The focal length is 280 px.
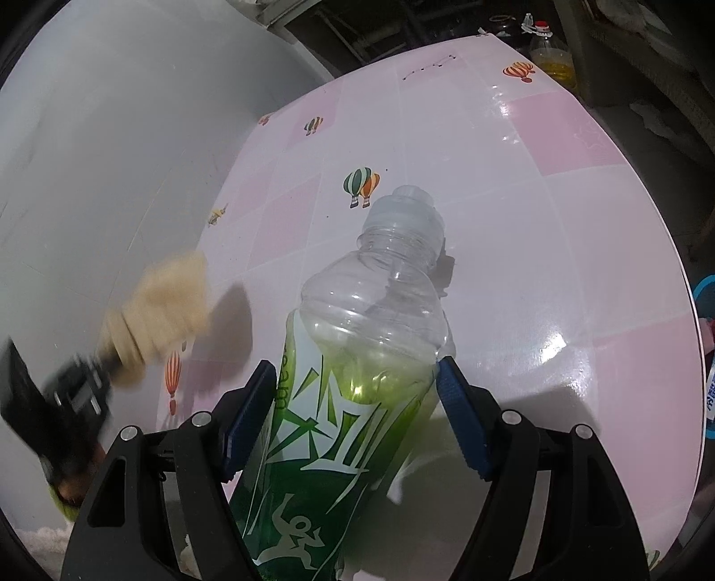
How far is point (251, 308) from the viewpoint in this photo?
25.4 cm

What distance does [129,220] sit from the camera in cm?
35.5

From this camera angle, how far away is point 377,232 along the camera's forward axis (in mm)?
117

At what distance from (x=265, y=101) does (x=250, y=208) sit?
58.9cm

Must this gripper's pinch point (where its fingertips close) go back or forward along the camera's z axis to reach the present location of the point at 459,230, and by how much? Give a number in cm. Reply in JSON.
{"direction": "forward", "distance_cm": 2.6}

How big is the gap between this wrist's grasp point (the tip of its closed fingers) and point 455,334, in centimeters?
5.3

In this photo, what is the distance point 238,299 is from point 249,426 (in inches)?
8.63

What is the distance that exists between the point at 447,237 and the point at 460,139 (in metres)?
0.10

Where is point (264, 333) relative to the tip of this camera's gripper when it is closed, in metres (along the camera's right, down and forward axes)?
(-0.078, -0.004, 0.097)

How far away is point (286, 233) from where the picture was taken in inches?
10.53

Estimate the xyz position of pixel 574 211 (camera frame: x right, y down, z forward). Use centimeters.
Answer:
(12.4, -4.8, 11.2)

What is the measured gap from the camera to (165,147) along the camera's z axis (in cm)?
41.2

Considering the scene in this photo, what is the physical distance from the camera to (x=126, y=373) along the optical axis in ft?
0.53

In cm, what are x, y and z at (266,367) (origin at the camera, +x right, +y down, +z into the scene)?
(-3.5, 2.8, 10.3)

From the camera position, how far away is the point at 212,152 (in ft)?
1.70

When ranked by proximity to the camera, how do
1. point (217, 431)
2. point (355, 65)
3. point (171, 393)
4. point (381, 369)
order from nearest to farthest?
point (217, 431) < point (381, 369) < point (171, 393) < point (355, 65)

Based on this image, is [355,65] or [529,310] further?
[355,65]

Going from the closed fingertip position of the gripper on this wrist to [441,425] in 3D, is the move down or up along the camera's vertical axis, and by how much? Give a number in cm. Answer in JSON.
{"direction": "down", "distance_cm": 2.6}

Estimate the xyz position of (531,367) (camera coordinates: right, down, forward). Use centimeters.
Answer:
(8.1, 3.3, 10.5)

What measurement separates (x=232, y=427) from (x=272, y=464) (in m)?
0.03

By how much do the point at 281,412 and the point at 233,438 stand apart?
0.03 meters

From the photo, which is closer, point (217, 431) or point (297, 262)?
point (217, 431)

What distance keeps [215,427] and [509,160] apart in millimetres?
213

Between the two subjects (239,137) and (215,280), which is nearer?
(215,280)

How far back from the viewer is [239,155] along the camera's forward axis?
53.6 cm

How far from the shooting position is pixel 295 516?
8.2 centimetres

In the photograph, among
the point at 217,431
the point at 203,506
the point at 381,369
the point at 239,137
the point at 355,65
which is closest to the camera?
the point at 203,506
